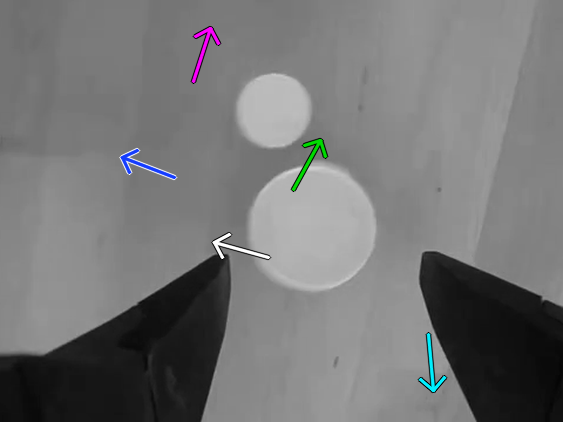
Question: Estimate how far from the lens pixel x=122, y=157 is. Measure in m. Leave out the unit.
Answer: 0.205

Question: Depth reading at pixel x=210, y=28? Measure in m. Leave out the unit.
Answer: 0.194

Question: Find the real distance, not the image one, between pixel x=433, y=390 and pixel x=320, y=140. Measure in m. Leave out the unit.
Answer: 0.153

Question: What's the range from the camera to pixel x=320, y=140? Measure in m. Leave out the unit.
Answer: 0.198

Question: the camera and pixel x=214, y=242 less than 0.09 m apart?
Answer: no

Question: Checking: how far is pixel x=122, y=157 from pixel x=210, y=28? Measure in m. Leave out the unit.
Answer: 0.082

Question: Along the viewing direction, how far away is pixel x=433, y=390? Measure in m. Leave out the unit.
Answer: 0.210

